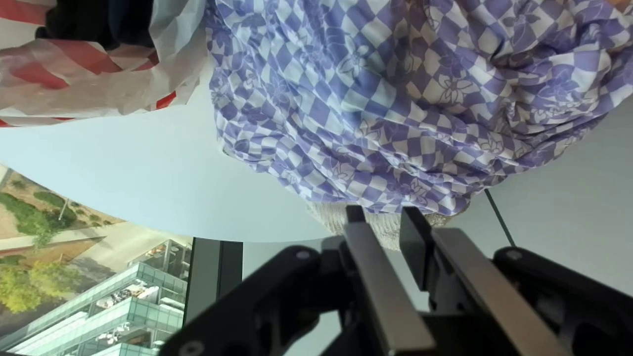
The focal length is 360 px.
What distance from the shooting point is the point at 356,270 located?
0.106 m

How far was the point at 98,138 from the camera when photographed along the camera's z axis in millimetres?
573

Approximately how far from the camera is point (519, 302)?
91mm

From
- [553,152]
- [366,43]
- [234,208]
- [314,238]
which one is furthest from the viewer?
[314,238]

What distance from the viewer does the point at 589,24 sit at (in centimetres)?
23.8

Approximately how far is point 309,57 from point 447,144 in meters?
0.120

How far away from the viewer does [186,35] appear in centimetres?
33.6

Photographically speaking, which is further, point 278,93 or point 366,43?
point 278,93

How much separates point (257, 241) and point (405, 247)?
2.394ft

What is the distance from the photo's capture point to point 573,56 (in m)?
0.244

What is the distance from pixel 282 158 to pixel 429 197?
145 mm

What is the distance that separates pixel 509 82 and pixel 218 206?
1.988 ft

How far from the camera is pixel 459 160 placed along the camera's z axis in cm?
28.8

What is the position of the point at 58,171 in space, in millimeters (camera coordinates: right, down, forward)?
(-445, -15, 623)

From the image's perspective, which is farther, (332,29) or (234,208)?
(234,208)

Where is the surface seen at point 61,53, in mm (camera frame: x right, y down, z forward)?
(-223, -110, 315)

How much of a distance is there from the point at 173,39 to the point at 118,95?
7.2cm

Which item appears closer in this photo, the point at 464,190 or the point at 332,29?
the point at 332,29

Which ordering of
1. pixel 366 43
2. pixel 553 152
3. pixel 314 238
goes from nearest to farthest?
pixel 366 43 → pixel 553 152 → pixel 314 238

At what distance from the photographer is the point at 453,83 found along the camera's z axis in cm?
25.4

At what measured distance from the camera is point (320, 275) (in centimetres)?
11.7

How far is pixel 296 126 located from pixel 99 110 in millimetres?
185

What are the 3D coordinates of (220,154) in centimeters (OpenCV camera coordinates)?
(-16.8, -4.4, 62.3)
